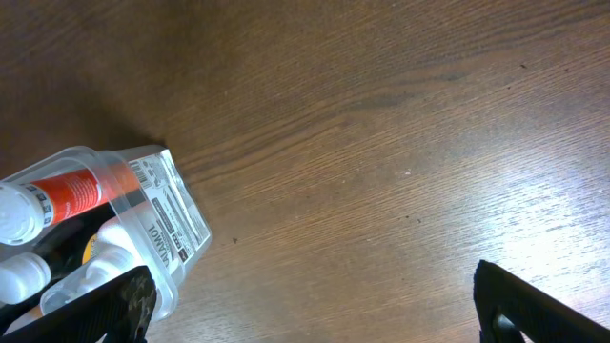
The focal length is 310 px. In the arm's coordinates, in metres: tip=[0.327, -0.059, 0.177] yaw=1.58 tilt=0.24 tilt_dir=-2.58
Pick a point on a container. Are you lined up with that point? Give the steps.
Container: at (145, 162)
Spot straight below the gripper: (330, 163)
Error right in the picture ~ -0.150 m
Error up in the picture ~ 0.004 m
Picture right, in the arm's axes = (cos(yaw), sin(yaw)) = (cos(1.58), sin(1.58)) = (-0.009, 1.000)
Picture up, in the arm's axes = (-sin(yaw), cos(yaw)) = (-1.000, -0.009)
Move = error right * picture right + error up * picture up = -0.150 * (-0.009, 1.000) + 0.004 * (-1.000, -0.009) = (-0.003, -0.150) m
Goal = tip + move = (0.327, -0.059) + (-0.003, -0.150) = (0.324, -0.209) m
Distance to move = sqrt((-0.003)**2 + (-0.150)**2) = 0.150 m
Lined up (within 0.02 m)? 0.150 >= 0.02, so no
